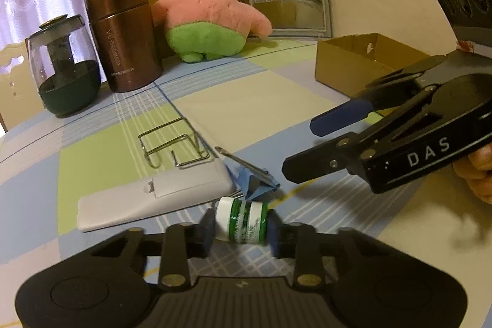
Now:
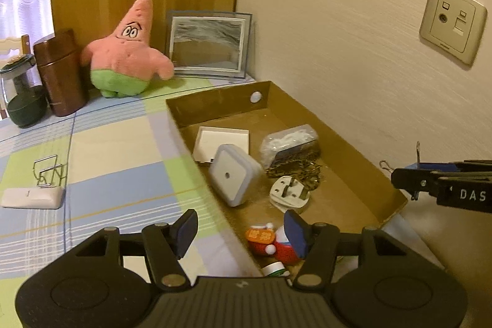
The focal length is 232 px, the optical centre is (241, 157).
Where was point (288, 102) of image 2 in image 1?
[402, 50]
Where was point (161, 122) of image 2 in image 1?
[295, 74]
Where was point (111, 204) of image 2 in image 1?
hidden
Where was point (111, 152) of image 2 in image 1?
[263, 106]
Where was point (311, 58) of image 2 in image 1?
[405, 13]
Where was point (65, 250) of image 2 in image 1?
hidden
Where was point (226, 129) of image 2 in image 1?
hidden
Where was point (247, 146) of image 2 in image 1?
hidden
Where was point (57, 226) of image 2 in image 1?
hidden
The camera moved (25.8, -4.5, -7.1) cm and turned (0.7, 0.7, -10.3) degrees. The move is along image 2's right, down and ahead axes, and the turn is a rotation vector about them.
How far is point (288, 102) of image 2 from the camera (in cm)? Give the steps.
Match in image 1: (402, 50)
Lens distortion: too large to triangulate
Depth by eye ~ 41.6 cm
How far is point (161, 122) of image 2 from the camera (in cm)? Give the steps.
Match in image 1: (295, 74)
Lens distortion: too large to triangulate
Depth by eye ~ 42.6 cm
